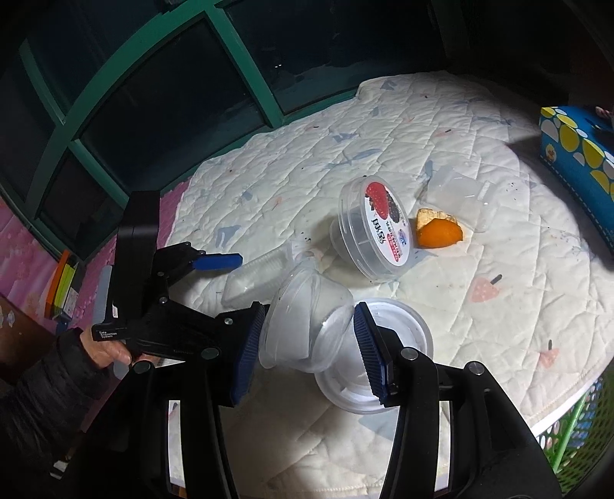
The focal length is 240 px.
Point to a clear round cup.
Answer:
(307,326)

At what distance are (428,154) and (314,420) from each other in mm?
353

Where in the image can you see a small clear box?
(461, 196)

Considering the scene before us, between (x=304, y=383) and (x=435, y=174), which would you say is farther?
(x=435, y=174)

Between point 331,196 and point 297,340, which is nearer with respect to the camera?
point 297,340

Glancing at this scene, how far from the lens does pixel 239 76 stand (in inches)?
19.02

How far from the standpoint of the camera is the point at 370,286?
215 mm

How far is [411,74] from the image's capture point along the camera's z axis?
19.22 inches

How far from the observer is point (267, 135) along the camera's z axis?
55.4 cm

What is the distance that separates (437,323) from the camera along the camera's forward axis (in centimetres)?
16.8

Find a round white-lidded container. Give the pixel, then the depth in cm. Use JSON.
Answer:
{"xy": [406, 327], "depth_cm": 16.8}

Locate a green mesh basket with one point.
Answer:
(576, 422)

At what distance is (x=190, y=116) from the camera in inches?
21.18

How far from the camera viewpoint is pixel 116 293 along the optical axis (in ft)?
0.397

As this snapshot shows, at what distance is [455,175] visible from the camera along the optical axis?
245mm

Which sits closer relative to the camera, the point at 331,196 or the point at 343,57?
the point at 331,196

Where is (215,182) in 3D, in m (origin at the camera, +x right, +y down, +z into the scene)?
(-0.220, -0.154, 0.509)

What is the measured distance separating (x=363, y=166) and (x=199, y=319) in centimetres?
29.3

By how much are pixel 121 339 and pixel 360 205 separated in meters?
0.213

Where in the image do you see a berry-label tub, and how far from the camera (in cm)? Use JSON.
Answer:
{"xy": [376, 230], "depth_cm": 17.0}

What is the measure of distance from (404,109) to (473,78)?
31.5cm

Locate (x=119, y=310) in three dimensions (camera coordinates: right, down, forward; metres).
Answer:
(-0.139, 0.046, 0.127)

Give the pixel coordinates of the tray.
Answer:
[257, 276]
